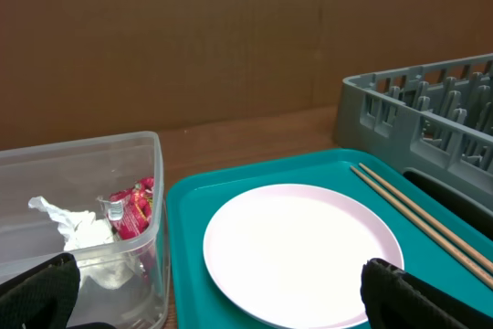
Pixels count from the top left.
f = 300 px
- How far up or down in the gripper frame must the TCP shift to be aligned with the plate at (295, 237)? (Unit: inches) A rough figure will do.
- Move 5 inches down.
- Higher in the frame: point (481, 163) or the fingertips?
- In the frame, point (481, 163) appears higher than the fingertips.
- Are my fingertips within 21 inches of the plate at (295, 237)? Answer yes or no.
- yes
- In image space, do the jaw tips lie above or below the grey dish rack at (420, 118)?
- In the image, the jaw tips are below the grey dish rack at (420, 118).
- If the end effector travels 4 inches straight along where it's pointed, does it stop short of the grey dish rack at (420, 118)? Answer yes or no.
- yes
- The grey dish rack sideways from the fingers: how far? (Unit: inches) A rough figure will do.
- For the grey dish rack: 9 inches right.
